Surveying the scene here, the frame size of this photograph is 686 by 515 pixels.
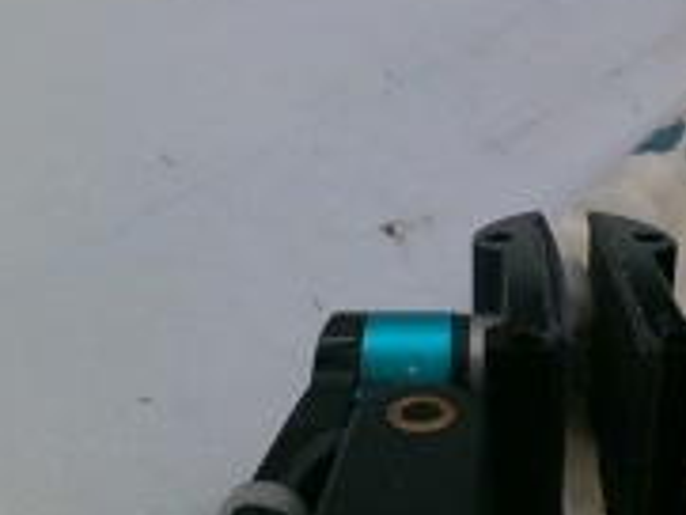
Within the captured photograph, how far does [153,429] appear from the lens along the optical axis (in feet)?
0.532

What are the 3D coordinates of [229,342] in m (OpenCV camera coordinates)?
(-0.022, 0.017, 0.175)

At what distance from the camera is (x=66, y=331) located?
0.580ft

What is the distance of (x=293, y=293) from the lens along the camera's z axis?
18.3 centimetres

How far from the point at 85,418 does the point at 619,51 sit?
0.182 metres

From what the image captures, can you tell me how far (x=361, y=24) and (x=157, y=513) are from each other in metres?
0.156

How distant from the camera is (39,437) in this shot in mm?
161

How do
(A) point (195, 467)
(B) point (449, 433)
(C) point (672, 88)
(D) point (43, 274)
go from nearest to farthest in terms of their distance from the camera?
(B) point (449, 433) < (A) point (195, 467) < (D) point (43, 274) < (C) point (672, 88)

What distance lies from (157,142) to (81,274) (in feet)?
0.142

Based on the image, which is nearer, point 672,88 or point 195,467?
point 195,467

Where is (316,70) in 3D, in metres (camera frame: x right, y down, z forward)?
(-0.007, -0.053, 0.235)

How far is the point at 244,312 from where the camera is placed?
0.591 ft

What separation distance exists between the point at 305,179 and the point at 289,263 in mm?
27

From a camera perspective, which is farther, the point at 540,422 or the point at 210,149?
the point at 210,149

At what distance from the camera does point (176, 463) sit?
158mm

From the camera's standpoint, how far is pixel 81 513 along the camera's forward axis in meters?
0.152

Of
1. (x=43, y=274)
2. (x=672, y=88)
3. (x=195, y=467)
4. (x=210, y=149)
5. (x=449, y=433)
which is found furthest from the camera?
(x=672, y=88)

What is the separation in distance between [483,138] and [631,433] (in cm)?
14.7

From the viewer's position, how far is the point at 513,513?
79mm

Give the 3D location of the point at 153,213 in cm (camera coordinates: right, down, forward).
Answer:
(-4.2, -1.0, 19.8)

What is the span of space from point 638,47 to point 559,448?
20.3 cm

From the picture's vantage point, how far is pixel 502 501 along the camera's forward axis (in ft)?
0.258

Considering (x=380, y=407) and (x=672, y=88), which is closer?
(x=380, y=407)
